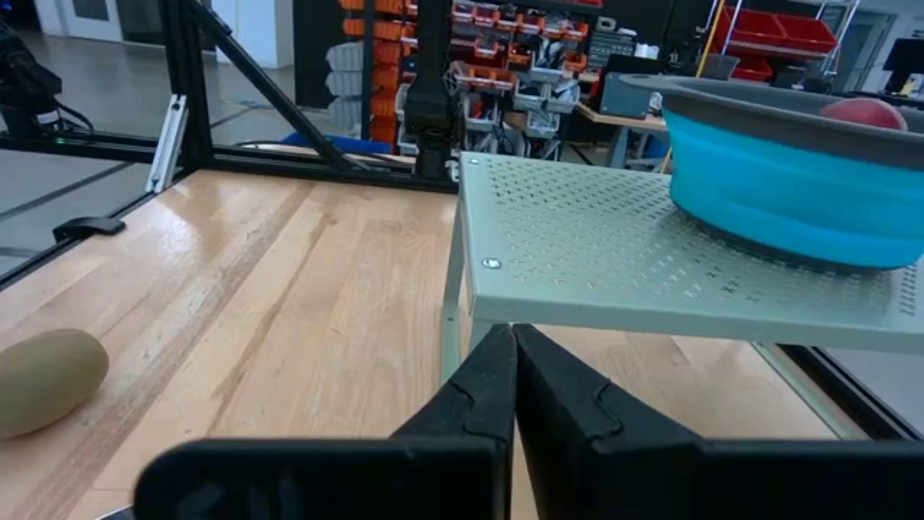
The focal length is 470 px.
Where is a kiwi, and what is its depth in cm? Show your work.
Location: (55, 363)
Edges: (30, 338), (61, 417)
Apparent size = √((61 - 30)² + (417 - 338)²) = 85 px
Physical size ≈ 5.3 cm
Depth = focal length · physical size / apparent size = 470 · 5.3 / 85 = 29.3 cm
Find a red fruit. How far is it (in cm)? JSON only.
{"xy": [864, 110], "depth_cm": 22.4}
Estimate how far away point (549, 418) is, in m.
0.07
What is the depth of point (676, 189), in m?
0.30
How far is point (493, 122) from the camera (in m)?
2.35
